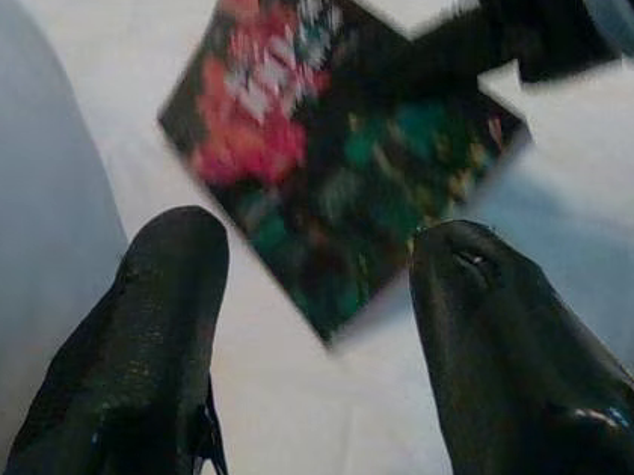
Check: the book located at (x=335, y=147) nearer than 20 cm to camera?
No

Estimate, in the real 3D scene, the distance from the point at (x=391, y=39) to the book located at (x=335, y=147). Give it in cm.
About 6.2 cm

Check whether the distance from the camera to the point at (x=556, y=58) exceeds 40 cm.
No

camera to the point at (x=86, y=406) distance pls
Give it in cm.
About 6.0 cm

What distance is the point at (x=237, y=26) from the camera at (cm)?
About 35.5 cm

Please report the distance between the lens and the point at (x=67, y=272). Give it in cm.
About 21.2 cm

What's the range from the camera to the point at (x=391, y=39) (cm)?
About 29.6 cm

